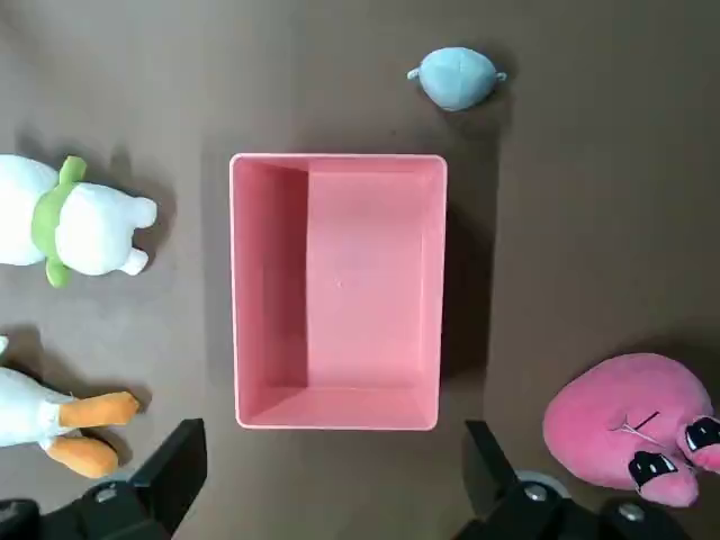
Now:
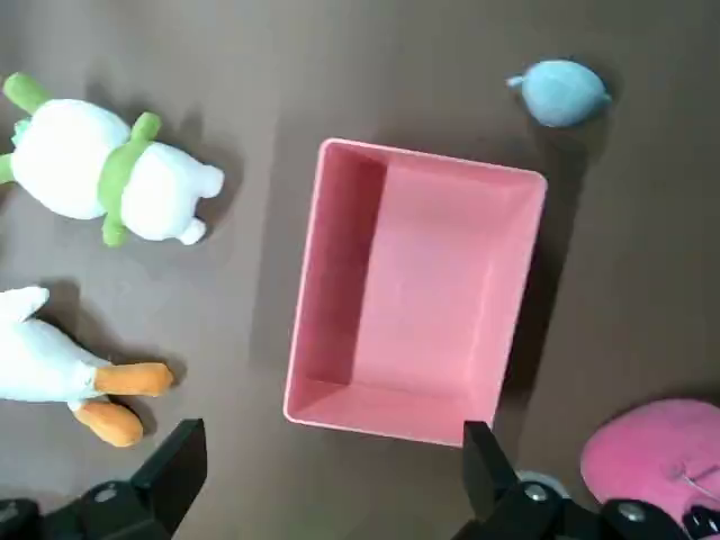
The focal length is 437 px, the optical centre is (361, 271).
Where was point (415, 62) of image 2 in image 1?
[318, 71]
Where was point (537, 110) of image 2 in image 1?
[435, 97]
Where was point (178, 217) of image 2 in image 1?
[115, 250]
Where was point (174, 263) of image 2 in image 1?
[124, 295]
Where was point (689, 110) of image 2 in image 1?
[585, 76]
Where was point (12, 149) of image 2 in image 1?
out of view
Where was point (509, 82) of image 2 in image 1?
[408, 75]
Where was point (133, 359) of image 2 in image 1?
[97, 392]
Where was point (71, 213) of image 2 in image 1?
[13, 261]
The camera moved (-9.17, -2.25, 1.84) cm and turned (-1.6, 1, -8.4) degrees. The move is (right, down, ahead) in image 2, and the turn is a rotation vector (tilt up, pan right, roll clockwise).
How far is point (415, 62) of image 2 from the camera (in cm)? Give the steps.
Same point in image 1: (318, 71)
Lens distortion: small
Corrected for the turn = (318, 71) rotated by (1.6, -1, 8.4) degrees = (341, 51)
Parallax in x = 341 - 415 = -74 px
Pixels from centre = 341 - 361 = -20 px
Depth = (focal length * move right - pixels from centre * move ahead) / parallax = (437 * (-9.17) - (-20) * 1.84) / (-74) = (-4007.29 - (-36.8)) / (-74) = -3970.49 / (-74) = 53.7 cm
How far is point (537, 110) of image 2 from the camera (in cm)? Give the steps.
Same point in image 1: (435, 97)
Lens distortion: small
Corrected for the turn = (435, 97) rotated by (1.6, -1, 8.4) degrees = (454, 96)
Parallax in x = 454 - 537 = -83 px
Pixels from centre = 454 - 361 = 93 px
Depth = (focal length * move right - pixels from centre * move ahead) / parallax = (437 * (-9.17) - 93 * 1.84) / (-83) = (-4007.29 - 171.12) / (-83) = -4178.41 / (-83) = 50.3 cm
